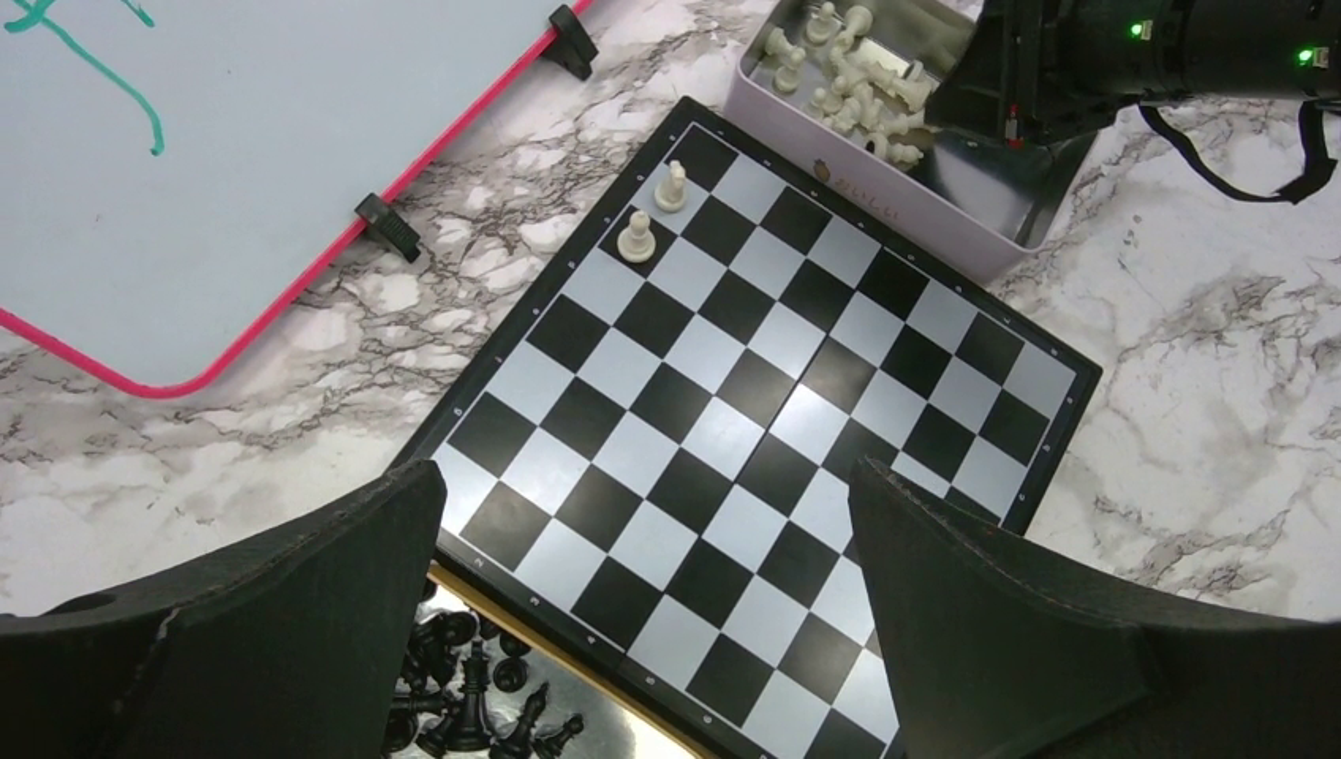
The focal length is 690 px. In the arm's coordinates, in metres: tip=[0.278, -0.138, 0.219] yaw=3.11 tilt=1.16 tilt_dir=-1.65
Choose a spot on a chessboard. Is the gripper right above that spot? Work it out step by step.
Chessboard: at (658, 418)
Spot straight below the gripper: (614, 538)
Gap right in the image ≈ 0.021 m
Gap up in the image ≈ 0.059 m
Image right, in the arm's axes = (cos(yaw), sin(yaw)) = (cos(3.11), sin(3.11)) = (-1.000, 0.032)
Image up, in the arm's axes = (-sin(yaw), cos(yaw)) = (-0.032, -1.000)
Move = gap right · image right + gap up · image up = 0.021 · (-1.000, 0.032) + 0.059 · (-0.032, -1.000) = (-0.023, -0.058) m
New position = tip + move = (0.278, -0.138) + (-0.023, -0.058) = (0.255, -0.196) m
Length of the move = √((-0.023)² + (-0.058)²) = 0.062 m
Lined up (within 0.02 m)? 0.062 ≥ 0.02, so no
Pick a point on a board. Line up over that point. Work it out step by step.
Board: at (211, 119)
Spot straight below the gripper: (614, 538)
Gap right in the image ≈ -0.176 m
Gap up in the image ≈ 0.168 m
Image right, in the arm's axes = (cos(yaw), sin(yaw)) = (cos(3.11), sin(3.11)) = (-1.000, 0.032)
Image up, in the arm's axes = (-sin(yaw), cos(yaw)) = (-0.032, -1.000)
Move = gap right · image right + gap up · image up = -0.176 · (-1.000, 0.032) + 0.168 · (-0.032, -1.000) = (0.171, -0.174) m
New position = tip + move = (0.278, -0.138) + (0.171, -0.174) = (0.449, -0.312) m
Length of the move = √(0.171² + (-0.174)²) = 0.244 m
Lined up to begin with (within 0.02 m)? 0.244 ≥ 0.02, so no
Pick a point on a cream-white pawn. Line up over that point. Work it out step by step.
Cream-white pawn: at (634, 241)
Spot straight below the gripper: (614, 538)
Gap right in the image ≈ 0.007 m
Gap up in the image ≈ 0.148 m
Image right, in the arm's axes = (cos(yaw), sin(yaw)) = (cos(3.11), sin(3.11)) = (-1.000, 0.032)
Image up, in the arm's axes = (-sin(yaw), cos(yaw)) = (-0.032, -1.000)
Move = gap right · image right + gap up · image up = 0.007 · (-1.000, 0.032) + 0.148 · (-0.032, -1.000) = (-0.012, -0.148) m
New position = tip + move = (0.278, -0.138) + (-0.012, -0.148) = (0.266, -0.286) m
Length of the move = √((-0.012)² + (-0.148)²) = 0.148 m
Lined up to begin with (within 0.02 m)? 0.148 ≥ 0.02, so no
